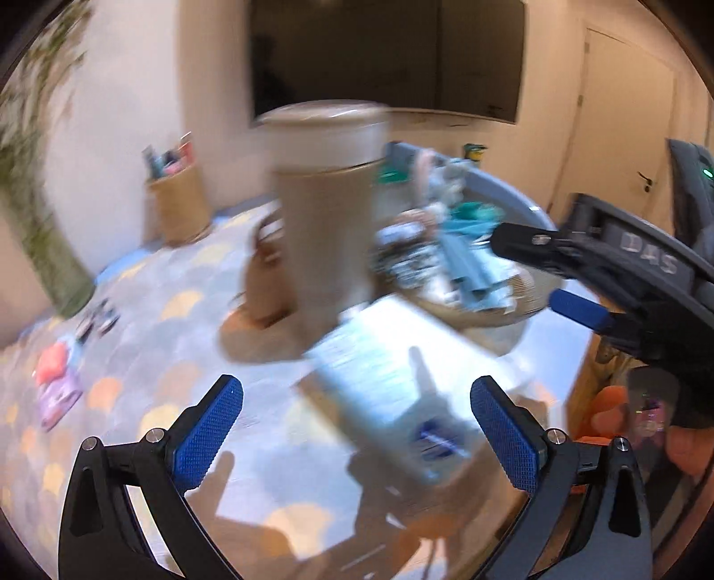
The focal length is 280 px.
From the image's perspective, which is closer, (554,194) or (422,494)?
(422,494)

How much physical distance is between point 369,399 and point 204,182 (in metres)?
0.459

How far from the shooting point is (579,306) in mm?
164

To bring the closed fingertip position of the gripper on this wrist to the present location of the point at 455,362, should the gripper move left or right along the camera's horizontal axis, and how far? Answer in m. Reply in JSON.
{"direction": "right", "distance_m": 0.077}

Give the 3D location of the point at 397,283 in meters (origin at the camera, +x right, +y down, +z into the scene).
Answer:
(0.039, -0.013, 0.249)

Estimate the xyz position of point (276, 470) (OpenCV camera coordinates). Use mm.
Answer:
(-62, 137, 182)

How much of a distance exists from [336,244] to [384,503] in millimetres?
194

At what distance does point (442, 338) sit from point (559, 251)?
0.127 m

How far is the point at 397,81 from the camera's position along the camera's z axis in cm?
40.6

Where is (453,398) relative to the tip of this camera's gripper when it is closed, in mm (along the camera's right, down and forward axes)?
(68, 34, 41)

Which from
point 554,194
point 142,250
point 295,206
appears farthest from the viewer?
point 554,194

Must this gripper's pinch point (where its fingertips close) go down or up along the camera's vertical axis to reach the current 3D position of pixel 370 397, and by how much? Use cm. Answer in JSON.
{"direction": "down", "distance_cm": 3.1}

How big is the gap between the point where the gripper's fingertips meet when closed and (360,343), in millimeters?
64

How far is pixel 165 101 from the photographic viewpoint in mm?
266

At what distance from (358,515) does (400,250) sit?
23.5cm

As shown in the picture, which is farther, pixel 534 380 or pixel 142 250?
pixel 142 250

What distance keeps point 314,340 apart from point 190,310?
16.6 cm

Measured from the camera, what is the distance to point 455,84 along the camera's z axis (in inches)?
19.21

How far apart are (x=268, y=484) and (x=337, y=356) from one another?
12.1 cm

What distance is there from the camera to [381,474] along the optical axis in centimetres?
18.5

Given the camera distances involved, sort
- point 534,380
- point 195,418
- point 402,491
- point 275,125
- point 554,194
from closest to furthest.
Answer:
point 195,418 → point 275,125 → point 402,491 → point 534,380 → point 554,194

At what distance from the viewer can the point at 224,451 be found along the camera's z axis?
187 mm

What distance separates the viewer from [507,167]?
1.120 meters

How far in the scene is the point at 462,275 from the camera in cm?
26.0

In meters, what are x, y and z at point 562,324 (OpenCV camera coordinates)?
(0.292, 0.036, 0.303)

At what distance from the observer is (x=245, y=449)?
0.625ft

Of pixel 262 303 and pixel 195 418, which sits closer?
pixel 195 418
